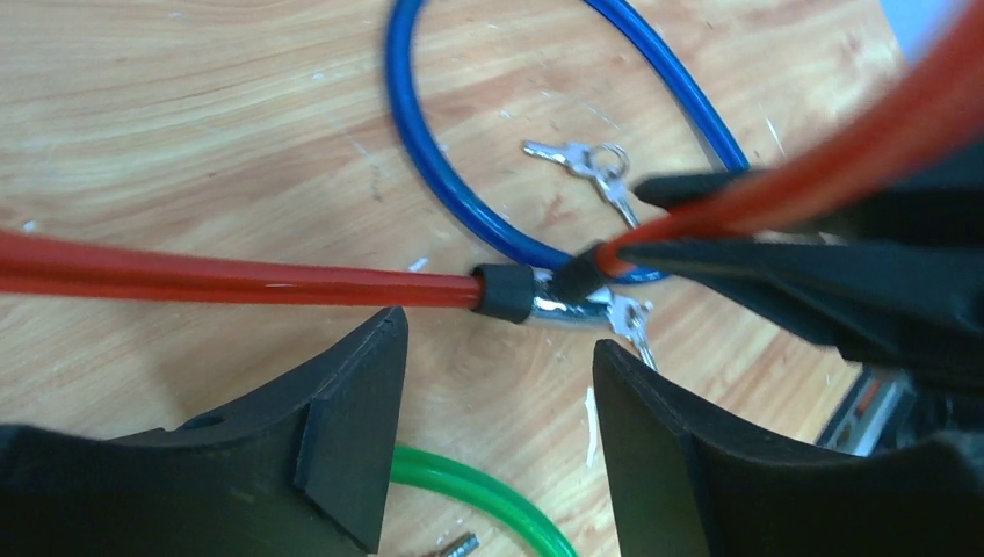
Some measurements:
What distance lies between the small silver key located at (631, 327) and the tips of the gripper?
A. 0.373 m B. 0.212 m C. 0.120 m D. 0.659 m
C.
